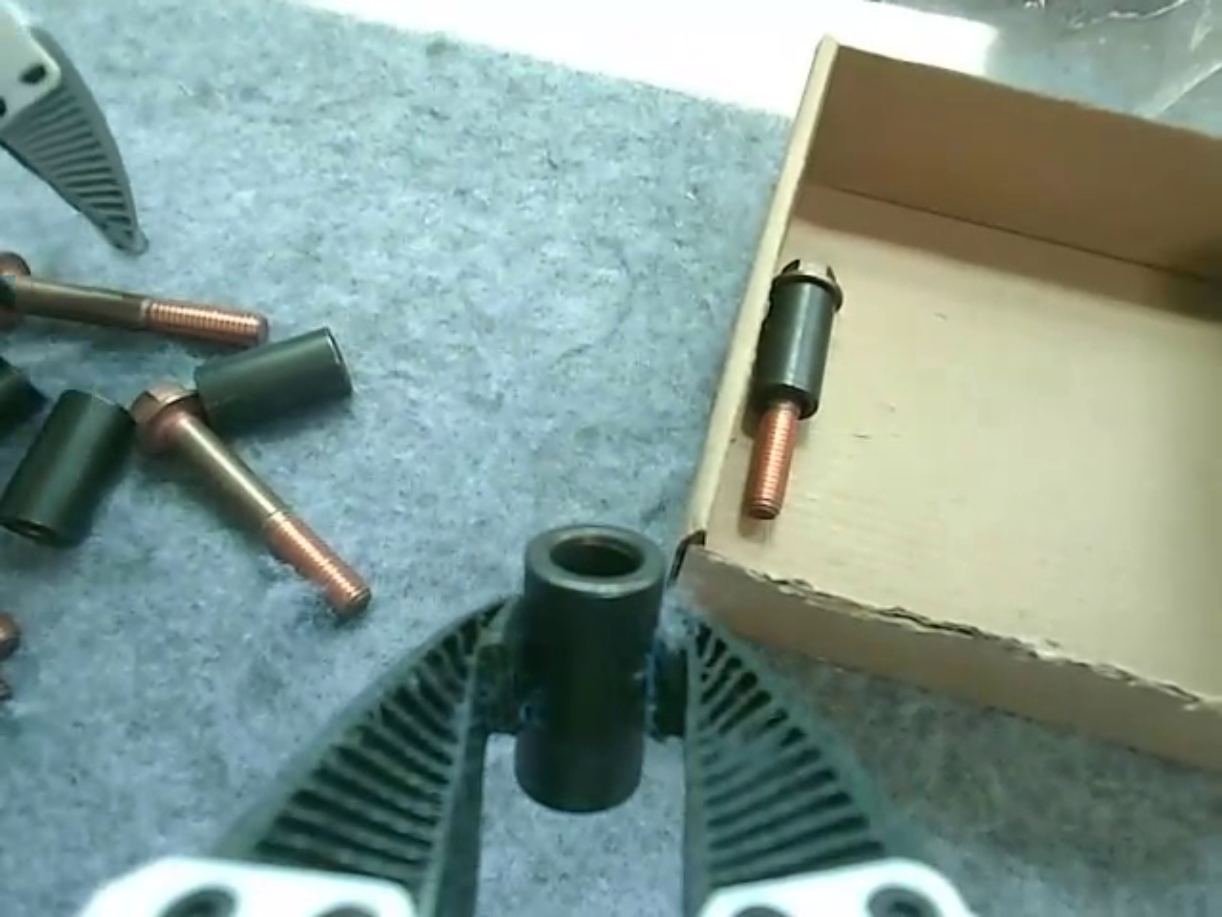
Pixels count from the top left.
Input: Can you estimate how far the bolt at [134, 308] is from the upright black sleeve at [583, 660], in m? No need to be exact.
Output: approx. 0.18 meters
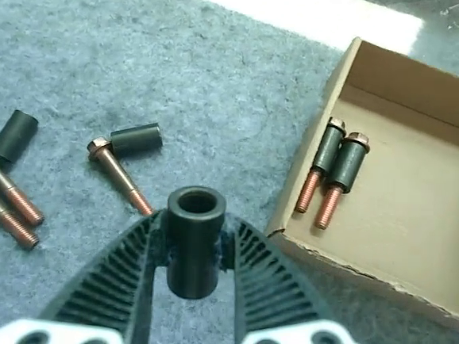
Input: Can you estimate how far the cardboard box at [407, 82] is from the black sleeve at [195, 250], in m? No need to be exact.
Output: approx. 0.23 meters
